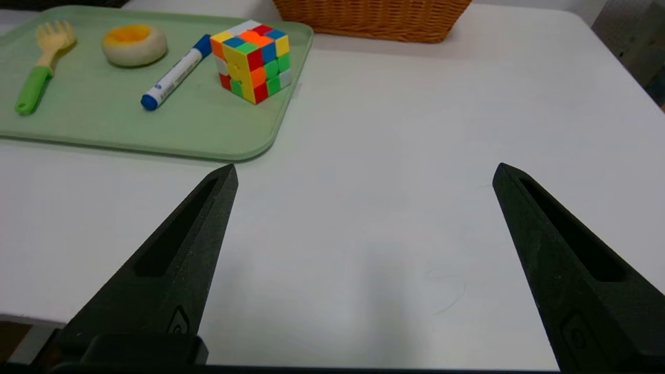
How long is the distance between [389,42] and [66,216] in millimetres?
406

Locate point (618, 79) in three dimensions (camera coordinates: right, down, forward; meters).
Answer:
(0.345, -0.133, 0.407)

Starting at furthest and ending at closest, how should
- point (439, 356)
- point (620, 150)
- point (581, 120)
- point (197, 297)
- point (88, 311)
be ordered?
point (581, 120) → point (620, 150) → point (439, 356) → point (197, 297) → point (88, 311)

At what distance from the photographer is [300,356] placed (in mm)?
193

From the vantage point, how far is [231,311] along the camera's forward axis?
210 millimetres

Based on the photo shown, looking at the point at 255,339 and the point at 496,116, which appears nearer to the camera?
the point at 255,339

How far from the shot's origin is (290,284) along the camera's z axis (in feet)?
0.728

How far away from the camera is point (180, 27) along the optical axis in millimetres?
459

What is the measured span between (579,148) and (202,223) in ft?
1.177

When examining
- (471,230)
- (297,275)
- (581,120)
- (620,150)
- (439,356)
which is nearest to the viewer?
(439,356)

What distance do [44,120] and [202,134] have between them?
15.7cm

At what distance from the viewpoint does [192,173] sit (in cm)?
28.4

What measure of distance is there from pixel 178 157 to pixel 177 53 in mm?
189

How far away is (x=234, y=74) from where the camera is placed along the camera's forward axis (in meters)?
0.337

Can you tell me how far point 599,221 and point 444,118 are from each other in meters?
0.161

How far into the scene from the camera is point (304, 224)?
0.835ft

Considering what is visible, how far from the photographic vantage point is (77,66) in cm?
38.6

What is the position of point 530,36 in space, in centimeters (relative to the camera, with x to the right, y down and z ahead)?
(28.0, -22.0, 48.0)

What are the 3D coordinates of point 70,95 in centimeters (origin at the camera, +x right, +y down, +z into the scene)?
(-27.7, -9.8, 34.9)

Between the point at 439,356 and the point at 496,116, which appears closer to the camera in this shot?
the point at 439,356

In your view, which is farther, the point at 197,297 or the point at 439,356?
the point at 439,356

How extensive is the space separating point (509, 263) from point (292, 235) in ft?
0.511

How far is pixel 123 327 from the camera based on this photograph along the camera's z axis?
6.1 cm
